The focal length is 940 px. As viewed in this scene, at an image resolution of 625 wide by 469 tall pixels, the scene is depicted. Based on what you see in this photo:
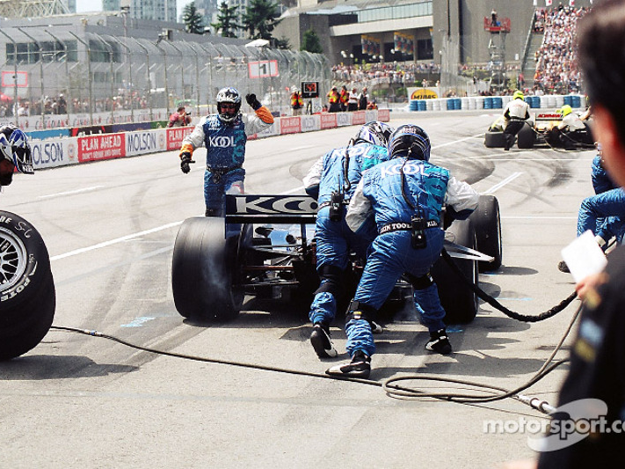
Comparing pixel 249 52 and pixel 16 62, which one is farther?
pixel 249 52

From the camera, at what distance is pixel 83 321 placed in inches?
312

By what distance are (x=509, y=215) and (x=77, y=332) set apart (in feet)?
29.1

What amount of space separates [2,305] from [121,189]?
1319cm

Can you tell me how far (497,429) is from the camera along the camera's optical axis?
4.91 m

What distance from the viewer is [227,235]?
25.1 ft

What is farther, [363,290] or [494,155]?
[494,155]

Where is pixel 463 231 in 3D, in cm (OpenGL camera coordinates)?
(124, 2, -772)

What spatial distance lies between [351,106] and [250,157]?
19844mm

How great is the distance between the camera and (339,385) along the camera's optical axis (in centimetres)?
584

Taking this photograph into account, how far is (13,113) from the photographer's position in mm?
29871

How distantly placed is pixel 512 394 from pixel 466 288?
6.41ft

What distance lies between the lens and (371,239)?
22.1ft

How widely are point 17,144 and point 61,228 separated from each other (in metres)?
7.75

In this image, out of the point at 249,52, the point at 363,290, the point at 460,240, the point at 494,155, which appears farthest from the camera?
the point at 249,52

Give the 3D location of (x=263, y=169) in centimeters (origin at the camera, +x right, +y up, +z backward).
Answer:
(-120, 159, -2310)

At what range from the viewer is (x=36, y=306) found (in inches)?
248

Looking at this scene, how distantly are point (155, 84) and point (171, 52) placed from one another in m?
1.70

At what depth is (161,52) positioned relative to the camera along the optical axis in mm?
36295

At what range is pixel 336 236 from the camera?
6.83 meters

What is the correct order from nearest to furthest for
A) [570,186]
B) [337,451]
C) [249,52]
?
[337,451], [570,186], [249,52]

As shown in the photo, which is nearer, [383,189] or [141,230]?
[383,189]

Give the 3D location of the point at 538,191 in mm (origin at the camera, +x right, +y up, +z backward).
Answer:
(4255, 811, -17729)
